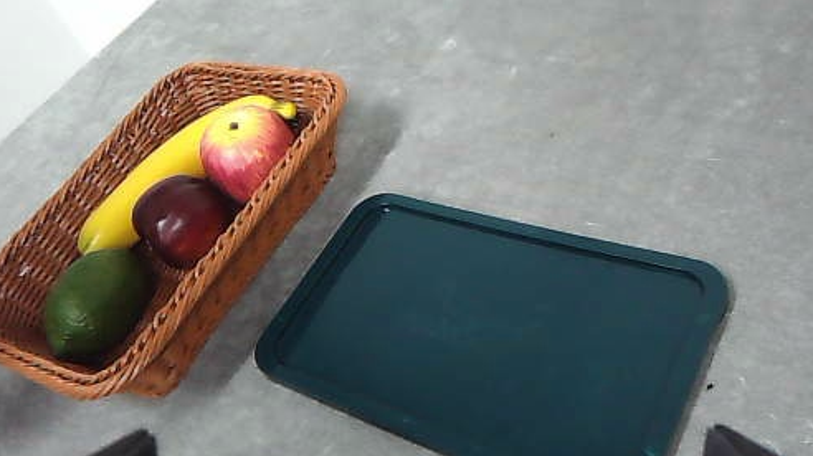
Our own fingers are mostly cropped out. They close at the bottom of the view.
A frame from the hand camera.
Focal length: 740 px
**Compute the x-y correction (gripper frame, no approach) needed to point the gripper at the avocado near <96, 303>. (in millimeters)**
221 mm to the left and 127 mm down

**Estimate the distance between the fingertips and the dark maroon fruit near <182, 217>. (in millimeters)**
434 mm

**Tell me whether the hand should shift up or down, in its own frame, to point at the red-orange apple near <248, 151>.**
down

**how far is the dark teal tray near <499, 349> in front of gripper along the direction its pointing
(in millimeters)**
293 mm

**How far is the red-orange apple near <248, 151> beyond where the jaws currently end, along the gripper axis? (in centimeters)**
42.1 cm

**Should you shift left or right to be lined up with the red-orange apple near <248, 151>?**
left

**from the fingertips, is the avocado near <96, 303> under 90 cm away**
yes

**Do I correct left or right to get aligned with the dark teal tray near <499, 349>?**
right

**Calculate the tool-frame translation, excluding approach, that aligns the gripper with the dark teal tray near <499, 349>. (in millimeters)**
42 mm to the right and 132 mm down

